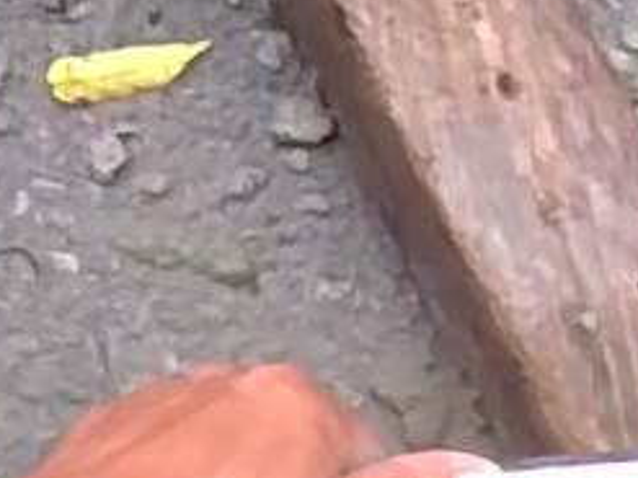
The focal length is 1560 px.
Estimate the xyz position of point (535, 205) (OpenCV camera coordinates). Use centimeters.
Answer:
(6.7, -1.1, 48.9)

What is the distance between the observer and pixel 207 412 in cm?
43.9

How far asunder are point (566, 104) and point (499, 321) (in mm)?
73

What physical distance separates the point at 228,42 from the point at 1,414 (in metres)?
0.150

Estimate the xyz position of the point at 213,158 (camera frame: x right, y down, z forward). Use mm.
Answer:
(-37, -28, 543)

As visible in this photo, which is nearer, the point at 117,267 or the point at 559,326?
the point at 559,326

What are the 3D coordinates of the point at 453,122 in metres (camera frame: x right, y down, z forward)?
(0.041, -0.036, 0.486)

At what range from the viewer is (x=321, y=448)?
0.438m

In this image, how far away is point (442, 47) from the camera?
1.597 ft

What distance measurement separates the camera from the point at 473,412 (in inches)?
21.46

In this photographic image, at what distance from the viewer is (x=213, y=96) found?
54.4 cm

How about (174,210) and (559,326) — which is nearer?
(559,326)

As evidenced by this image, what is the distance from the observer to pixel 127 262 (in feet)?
1.752

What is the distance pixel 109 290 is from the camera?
532mm

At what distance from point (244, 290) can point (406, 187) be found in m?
0.078

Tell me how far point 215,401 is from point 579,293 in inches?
4.75

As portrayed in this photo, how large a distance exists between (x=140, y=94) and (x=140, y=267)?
6.0 centimetres

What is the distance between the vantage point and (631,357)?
1.607 ft

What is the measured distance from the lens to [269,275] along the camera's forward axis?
0.543 meters
